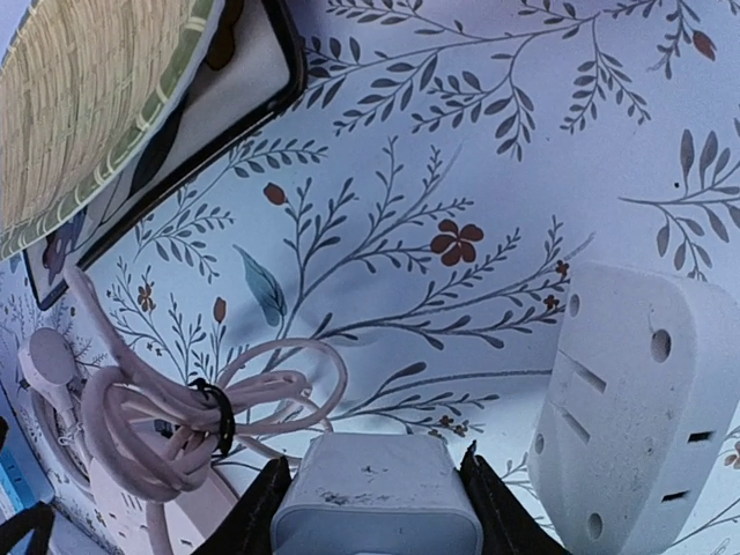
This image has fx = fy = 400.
If a person has spotted the adapter at column 637, row 405, is looking rightward in the picture the right advice for finding the plug at column 376, row 498? Return JSON. -> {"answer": "no"}
After turning the image a quarter turn clockwise, would the adapter at column 637, row 405 sit below or above the plug at column 376, row 498? Return JSON. -> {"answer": "below"}
